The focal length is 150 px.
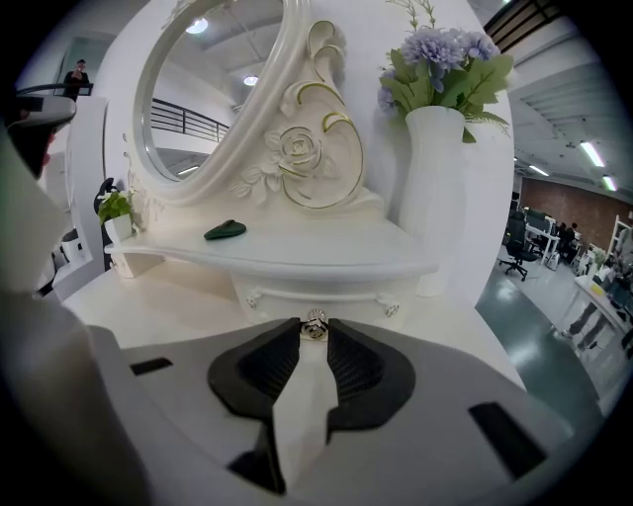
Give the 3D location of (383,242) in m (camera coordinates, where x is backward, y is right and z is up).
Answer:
(-0.134, 0.064, 0.005)

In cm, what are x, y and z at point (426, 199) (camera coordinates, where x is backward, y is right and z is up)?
(-14.8, 13.0, 5.7)

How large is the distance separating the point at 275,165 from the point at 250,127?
2.64 inches

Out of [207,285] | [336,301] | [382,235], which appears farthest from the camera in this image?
[207,285]

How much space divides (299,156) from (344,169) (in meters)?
0.06

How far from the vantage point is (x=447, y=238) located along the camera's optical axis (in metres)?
0.15

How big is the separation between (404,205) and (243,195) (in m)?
0.24

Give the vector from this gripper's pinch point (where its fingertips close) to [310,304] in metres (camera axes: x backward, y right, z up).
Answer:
(-0.026, 0.002, 0.001)

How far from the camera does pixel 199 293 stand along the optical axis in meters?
0.21

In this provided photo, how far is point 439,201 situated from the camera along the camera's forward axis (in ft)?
0.46

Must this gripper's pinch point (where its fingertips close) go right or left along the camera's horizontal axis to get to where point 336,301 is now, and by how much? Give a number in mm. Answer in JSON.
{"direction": "right", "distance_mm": 26}

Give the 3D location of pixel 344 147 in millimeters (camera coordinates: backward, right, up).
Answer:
(-176, 39, 132)

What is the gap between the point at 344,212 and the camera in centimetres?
21.2

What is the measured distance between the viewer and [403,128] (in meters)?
0.17

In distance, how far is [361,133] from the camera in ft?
0.64

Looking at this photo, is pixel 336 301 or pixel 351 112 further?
pixel 351 112

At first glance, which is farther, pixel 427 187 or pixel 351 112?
pixel 351 112

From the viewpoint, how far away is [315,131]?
0.17m

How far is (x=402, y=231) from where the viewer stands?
0.17 m

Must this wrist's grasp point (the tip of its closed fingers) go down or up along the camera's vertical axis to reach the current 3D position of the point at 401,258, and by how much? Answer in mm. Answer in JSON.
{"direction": "up", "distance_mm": 45}

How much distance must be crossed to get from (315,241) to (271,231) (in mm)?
67

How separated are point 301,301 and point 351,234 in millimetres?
85

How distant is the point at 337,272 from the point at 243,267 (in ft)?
0.23

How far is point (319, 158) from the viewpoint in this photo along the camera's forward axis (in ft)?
0.58

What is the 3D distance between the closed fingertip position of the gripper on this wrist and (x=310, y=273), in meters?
0.04

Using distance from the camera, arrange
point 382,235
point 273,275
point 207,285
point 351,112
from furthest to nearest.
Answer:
point 207,285 → point 351,112 → point 382,235 → point 273,275

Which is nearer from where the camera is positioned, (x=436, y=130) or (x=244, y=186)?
(x=436, y=130)
